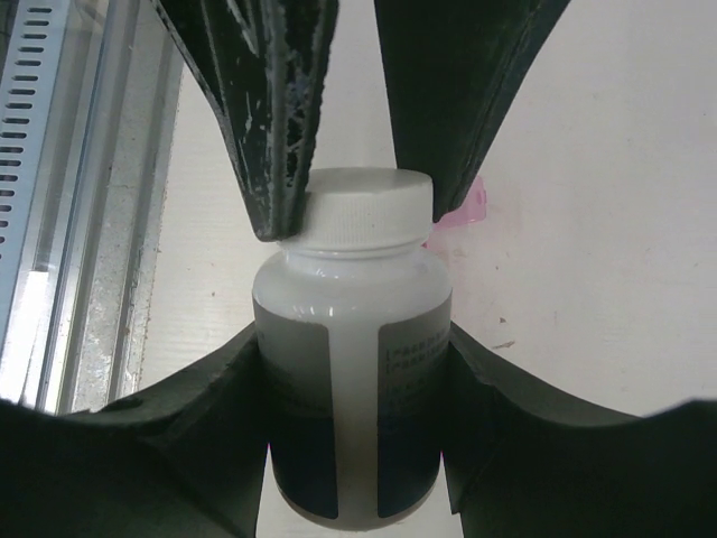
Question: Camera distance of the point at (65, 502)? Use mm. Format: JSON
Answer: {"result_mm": 46}

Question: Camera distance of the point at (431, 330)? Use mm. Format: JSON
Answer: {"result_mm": 101}

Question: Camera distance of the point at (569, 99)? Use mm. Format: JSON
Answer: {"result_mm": 320}

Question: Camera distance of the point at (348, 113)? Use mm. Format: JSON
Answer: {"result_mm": 310}

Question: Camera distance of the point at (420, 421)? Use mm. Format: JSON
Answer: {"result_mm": 107}

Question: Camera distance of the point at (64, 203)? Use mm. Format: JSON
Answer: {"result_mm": 293}

